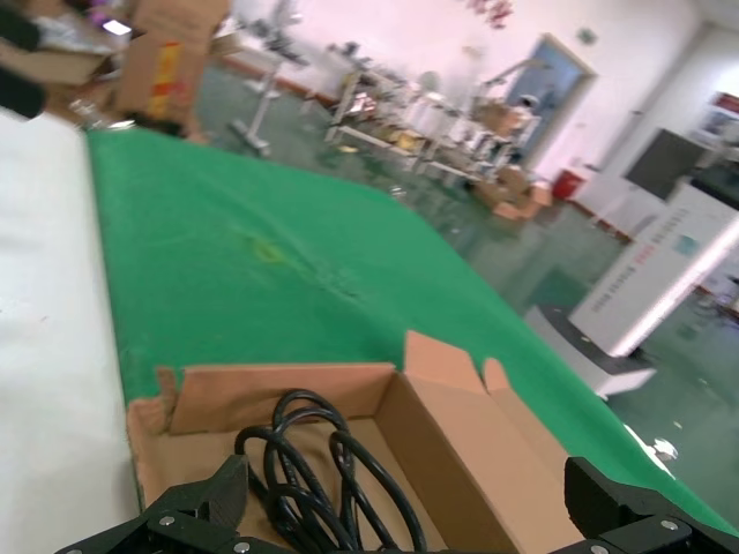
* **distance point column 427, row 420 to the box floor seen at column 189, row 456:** 0.6 ft
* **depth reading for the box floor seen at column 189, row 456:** 0.9 ft
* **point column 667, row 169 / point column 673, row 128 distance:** 1.9 ft
